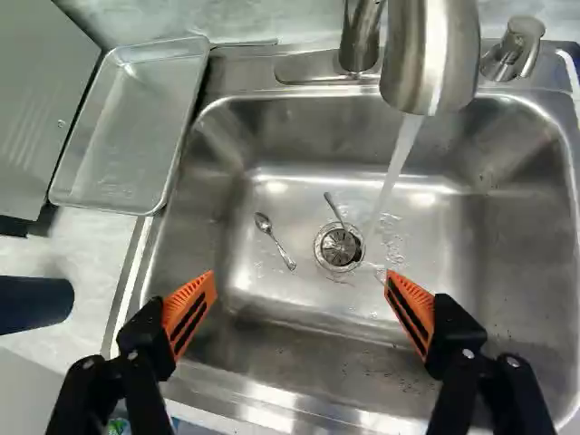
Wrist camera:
Taking depth into account, point (53, 247) and point (82, 221) are 7.0 centimeters apart.
From where the picture was taken, point (254, 38) is about 38.3 centimeters away.
The distance from the camera to point (308, 120) is 38.8 centimeters.
Point (275, 344) has a depth from the camera of 39.9 centimeters.
Point (82, 221) has a depth from the camera of 36.9 centimeters.
The depth of point (64, 160) is 37.1 centimeters.
